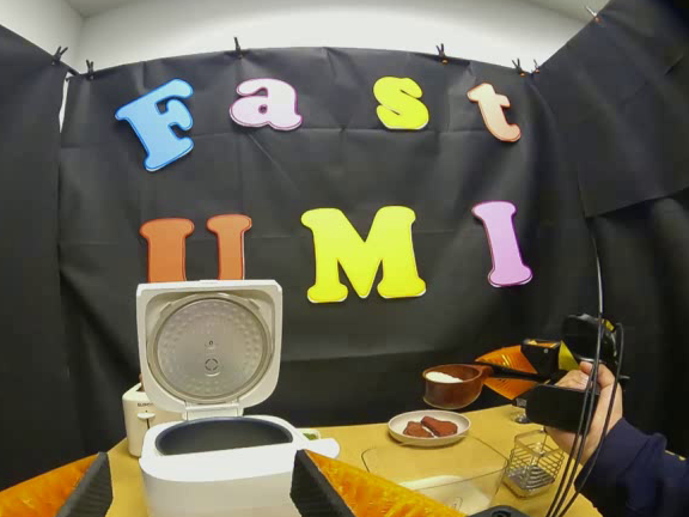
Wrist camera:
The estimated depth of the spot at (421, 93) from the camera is 120.9 cm.
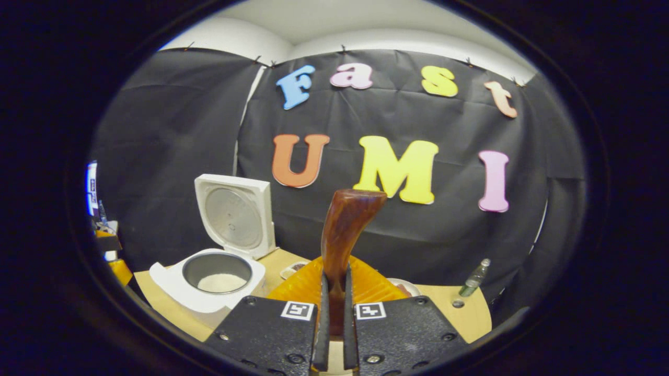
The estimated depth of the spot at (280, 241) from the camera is 79.9 cm.
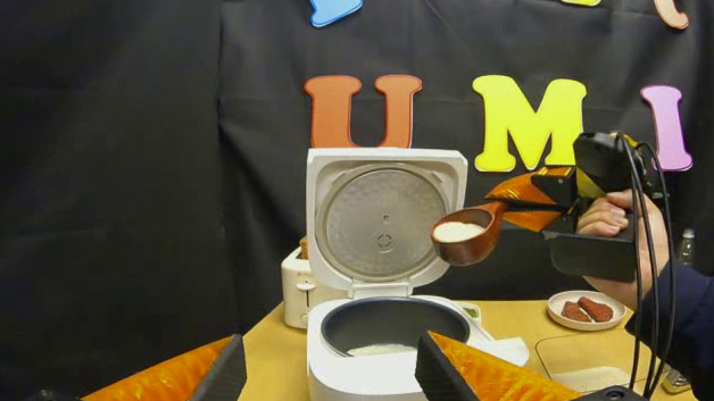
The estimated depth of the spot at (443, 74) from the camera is 89.3 cm.
